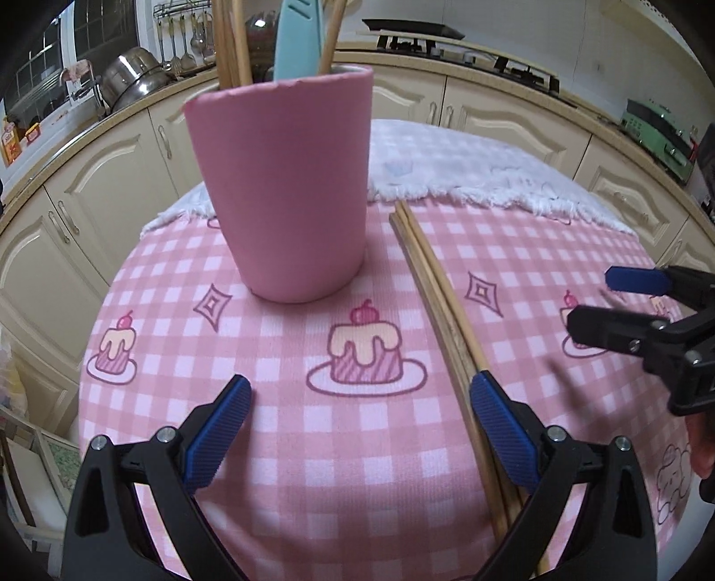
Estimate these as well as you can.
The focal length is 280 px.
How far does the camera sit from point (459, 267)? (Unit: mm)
Its depth is about 163 mm.

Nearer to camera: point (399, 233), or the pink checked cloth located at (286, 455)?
Looks like the pink checked cloth located at (286, 455).

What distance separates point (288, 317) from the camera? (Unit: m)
Point (288, 317) sits about 0.140 m away.

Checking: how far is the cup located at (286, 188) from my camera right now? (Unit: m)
It's about 0.091 m away.

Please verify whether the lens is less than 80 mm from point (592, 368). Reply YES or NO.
NO

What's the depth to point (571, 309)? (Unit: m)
Around 0.147 m.

